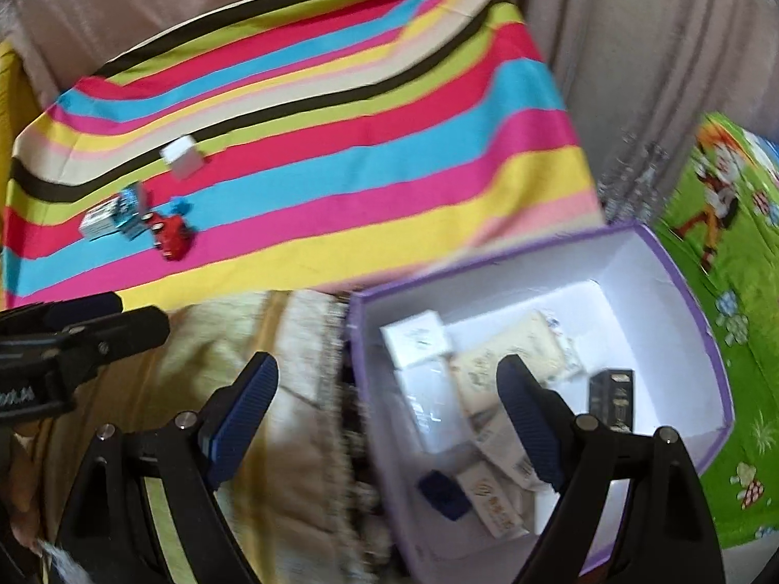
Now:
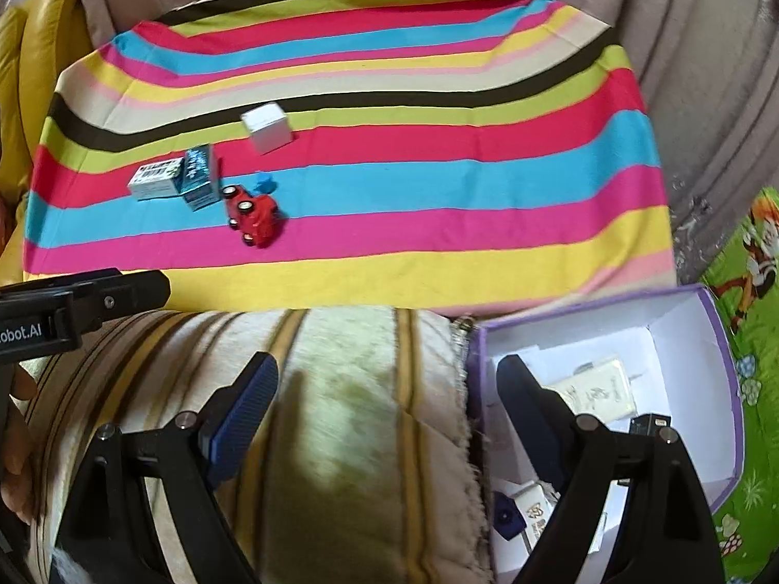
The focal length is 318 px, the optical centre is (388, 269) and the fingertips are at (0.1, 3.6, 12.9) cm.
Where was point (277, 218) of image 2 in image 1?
[186, 233]
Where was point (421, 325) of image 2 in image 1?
[294, 301]
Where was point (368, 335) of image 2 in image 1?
[234, 313]
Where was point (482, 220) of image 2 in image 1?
[365, 199]
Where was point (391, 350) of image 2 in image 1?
[251, 322]
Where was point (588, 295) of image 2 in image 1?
[478, 249]
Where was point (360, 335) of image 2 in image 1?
[228, 313]
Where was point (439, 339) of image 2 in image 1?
[310, 313]
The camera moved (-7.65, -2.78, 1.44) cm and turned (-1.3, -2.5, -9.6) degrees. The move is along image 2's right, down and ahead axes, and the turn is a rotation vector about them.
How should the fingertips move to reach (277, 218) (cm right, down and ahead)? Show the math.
In image 1: (186, 233)
Lens distortion: too large to triangulate
Depth ≈ 25.5 cm
Right of the camera ≈ -9.3 cm
Down from the camera ≈ -4.3 cm
Offset = (right, down, depth) - fingertips = (-9.3, -4.3, 25.5) - (0.1, 3.6, 12.9) = (-9.4, -7.9, 12.6) cm
Between the fingers? no
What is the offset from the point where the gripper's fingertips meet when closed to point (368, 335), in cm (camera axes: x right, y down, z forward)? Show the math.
In image 1: (234, 313)
Lens distortion: too large to triangulate
Depth ≈ 16.6 cm
Right of the camera = (x - centre x) × depth / focal length = (368 - 388) × 16.6 / 318 = -1.0 cm
Down from the camera = (y - centre y) × depth / focal length = (335 - 269) × 16.6 / 318 = 3.4 cm
Offset = (right, down, depth) - fingertips = (-1.0, 3.4, 16.6) - (0.1, 3.6, 12.9) = (-1.1, -0.2, 3.7) cm
Between the fingers? no
